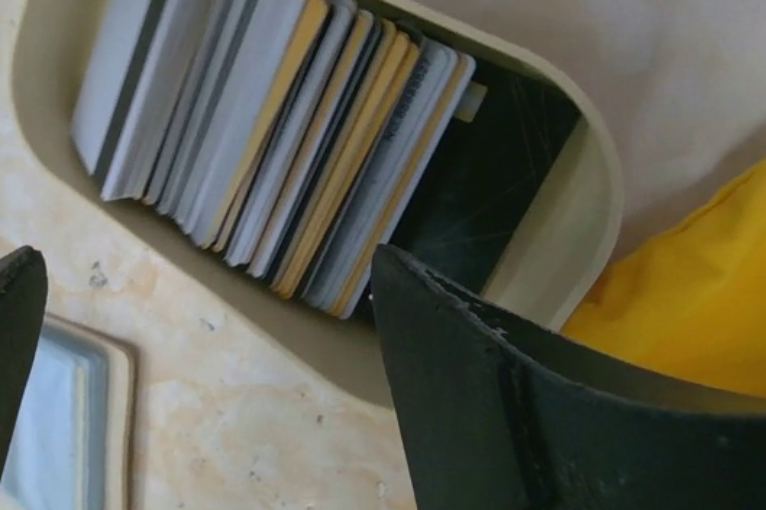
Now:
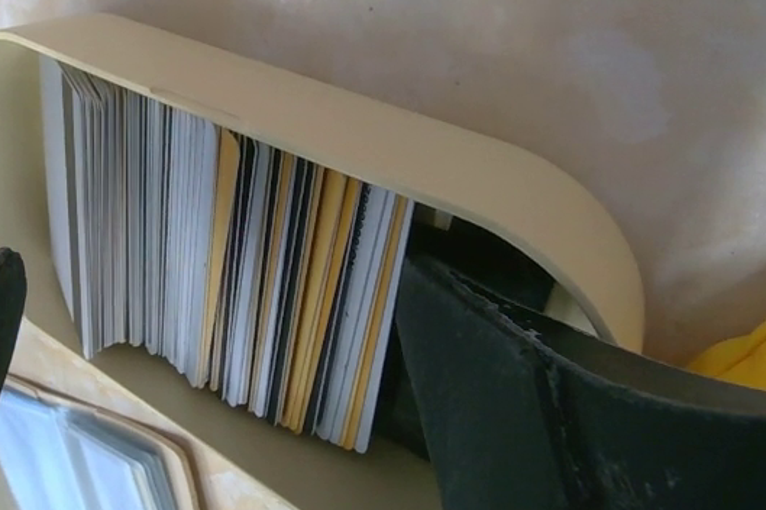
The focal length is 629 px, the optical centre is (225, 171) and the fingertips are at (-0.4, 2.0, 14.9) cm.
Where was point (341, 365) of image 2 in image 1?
[355, 228]
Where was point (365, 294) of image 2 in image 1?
[398, 162]
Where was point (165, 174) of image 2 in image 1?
[240, 37]
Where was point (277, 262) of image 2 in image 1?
[320, 129]
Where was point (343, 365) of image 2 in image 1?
[358, 228]
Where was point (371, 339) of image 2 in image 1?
[390, 206]
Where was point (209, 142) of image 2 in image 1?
[291, 11]
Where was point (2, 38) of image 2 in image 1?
out of view
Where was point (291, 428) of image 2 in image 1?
[282, 292]
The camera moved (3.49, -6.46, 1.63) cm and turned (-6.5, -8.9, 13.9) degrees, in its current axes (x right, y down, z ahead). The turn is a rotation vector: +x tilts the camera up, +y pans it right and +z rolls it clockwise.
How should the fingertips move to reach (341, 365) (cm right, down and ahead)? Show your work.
Match in image 1: (355, 228)
Lens distortion: small
Without the rotation = (355, 228) rotated by (6.5, 8.9, -13.9) degrees = (462, 111)
Parallax in y = 111 - 365 = -254 px
Pixels from centre = 111 - 171 = -60 px
Depth = (focal length · move down - pixels from centre · move ahead) / parallax = (629 · (-6.46) - (-60) · 1.63) / (-254) = (-4063.34 - (-97.8)) / (-254) = -3965.54 / (-254) = 15.6 cm
Right of the camera = (x - centre x) · depth / focal length = (341 - 225) · 15.6 / 629 = 2.9 cm
Down from the camera = (y - centre y) · depth / focal length = (365 - 171) · 15.6 / 629 = 4.8 cm
Offset = (right, down, depth) - fingertips = (2.9, 4.8, 15.6) - (-0.4, 2.0, 14.9) = (3.3, 2.8, 0.7) cm
Between the fingers? no
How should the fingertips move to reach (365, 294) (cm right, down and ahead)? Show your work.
Match in image 1: (398, 162)
Lens distortion: small
Without the rotation = (398, 162) rotated by (6.5, 8.9, -13.9) degrees = (494, 31)
Parallax in y = 31 - 294 = -263 px
Pixels from centre = 31 - 171 = -140 px
Depth = (focal length · move down - pixels from centre · move ahead) / parallax = (629 · (-6.46) - (-140) · 1.63) / (-263) = (-4063.34 - (-228.2)) / (-263) = -3835.14 / (-263) = 14.6 cm
Right of the camera = (x - centre x) · depth / focal length = (365 - 225) · 14.6 / 629 = 3.2 cm
Down from the camera = (y - centre y) · depth / focal length = (294 - 171) · 14.6 / 629 = 2.9 cm
Offset = (right, down, depth) - fingertips = (3.2, 2.9, 14.6) - (-0.4, 2.0, 14.9) = (3.6, 0.9, -0.3) cm
Between the fingers? maybe
